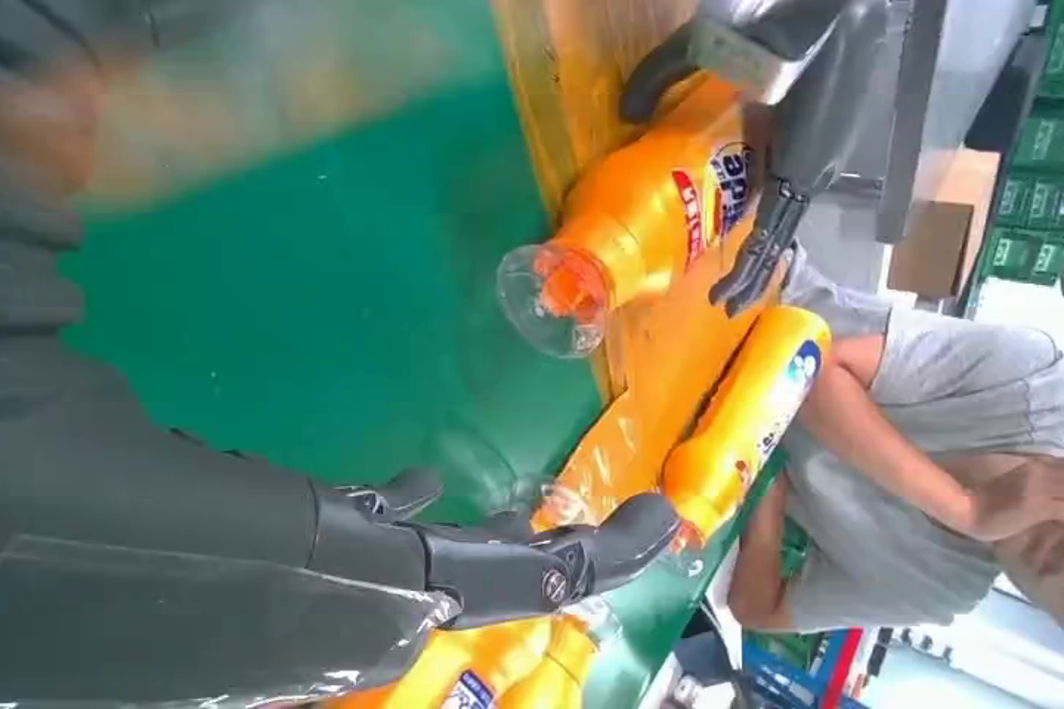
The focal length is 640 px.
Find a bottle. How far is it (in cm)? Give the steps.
Position in the image: (658, 200)
Opposite edges: (591, 168), (683, 272)
Size in pixels = √((683 - 591)² + (272 - 168)²) = 139 px
Real size ≈ 7.7 cm
Depth = focal length · real size / size in pixels = 640 · 7.7 / 139 = 35.5 cm
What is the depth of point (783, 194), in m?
0.37
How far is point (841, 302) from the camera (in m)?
0.84
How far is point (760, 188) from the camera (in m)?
0.39
